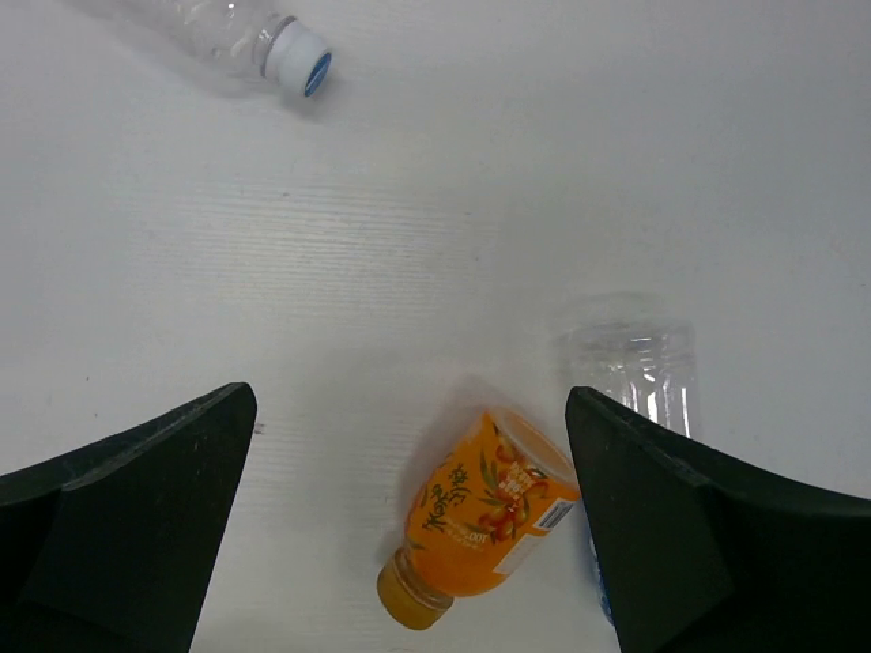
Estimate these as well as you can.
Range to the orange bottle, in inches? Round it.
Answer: approx. 9 inches
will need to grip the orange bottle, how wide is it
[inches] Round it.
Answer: approx. 2 inches
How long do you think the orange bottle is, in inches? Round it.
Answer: approx. 5 inches
